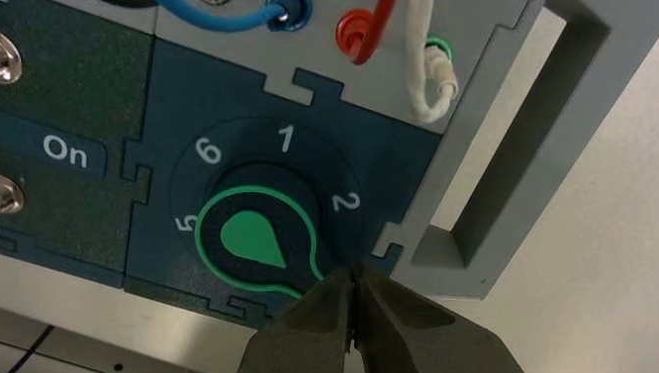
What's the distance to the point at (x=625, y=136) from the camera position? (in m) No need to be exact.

Around 0.23 m

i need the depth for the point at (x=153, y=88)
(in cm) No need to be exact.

Around 14 cm

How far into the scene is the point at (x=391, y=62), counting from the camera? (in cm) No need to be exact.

Around 13 cm

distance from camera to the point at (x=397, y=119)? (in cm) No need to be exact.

Around 14 cm

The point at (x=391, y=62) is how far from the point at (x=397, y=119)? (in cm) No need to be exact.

Around 2 cm

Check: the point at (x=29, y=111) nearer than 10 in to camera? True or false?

True

